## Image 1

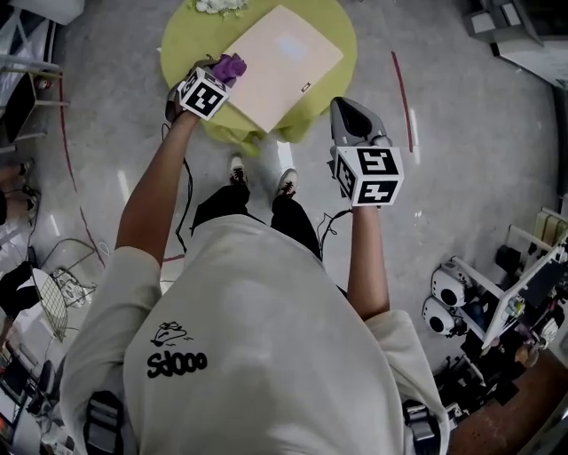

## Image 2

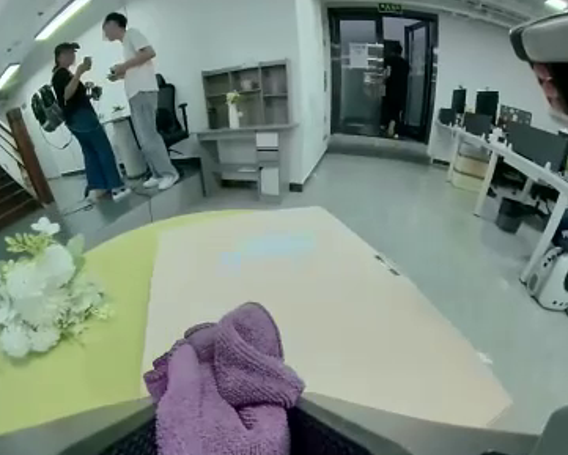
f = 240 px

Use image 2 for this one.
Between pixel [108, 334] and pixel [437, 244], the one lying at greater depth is pixel [437, 244].
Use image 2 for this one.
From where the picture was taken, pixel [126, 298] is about 0.26m away.
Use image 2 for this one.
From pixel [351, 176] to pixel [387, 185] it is 0.47m.
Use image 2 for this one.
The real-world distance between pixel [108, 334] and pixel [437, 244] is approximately 2.13m.
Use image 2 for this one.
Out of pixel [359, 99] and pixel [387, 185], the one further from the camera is pixel [359, 99].
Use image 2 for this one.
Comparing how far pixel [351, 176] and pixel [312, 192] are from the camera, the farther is pixel [351, 176].
